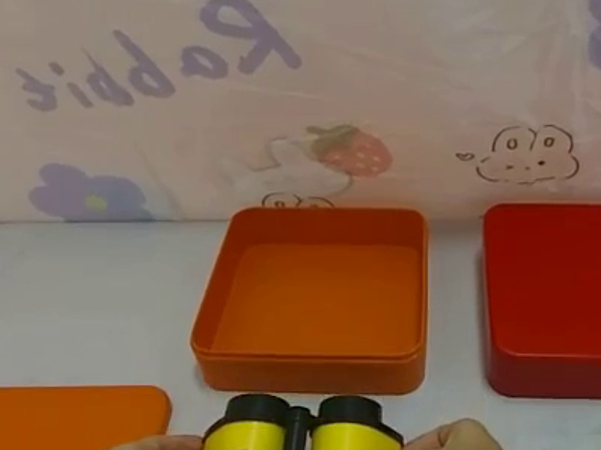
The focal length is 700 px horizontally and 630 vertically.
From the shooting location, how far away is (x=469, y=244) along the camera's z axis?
2.161 ft

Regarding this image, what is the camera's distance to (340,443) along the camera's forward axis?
0.483 m

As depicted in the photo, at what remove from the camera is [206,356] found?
577 millimetres

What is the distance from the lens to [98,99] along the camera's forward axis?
0.622m

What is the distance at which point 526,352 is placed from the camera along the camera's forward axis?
0.528 meters

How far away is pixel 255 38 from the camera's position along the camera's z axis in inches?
21.05

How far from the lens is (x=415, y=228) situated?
0.623 metres

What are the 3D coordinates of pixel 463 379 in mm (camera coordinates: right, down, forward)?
(135, 143, 574)

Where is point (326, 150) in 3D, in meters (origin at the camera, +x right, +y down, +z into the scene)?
(0.024, -0.073, 0.626)

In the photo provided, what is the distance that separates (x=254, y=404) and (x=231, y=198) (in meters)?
0.261

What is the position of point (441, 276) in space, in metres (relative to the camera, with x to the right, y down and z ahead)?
(0.131, 0.053, 0.642)

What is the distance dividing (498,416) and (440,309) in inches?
4.81

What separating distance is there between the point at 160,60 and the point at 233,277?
0.663ft

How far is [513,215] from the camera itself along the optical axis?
23.63 inches

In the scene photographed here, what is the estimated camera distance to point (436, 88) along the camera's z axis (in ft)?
1.746

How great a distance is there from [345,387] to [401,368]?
1.84 inches

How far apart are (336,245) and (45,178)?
1.019 ft
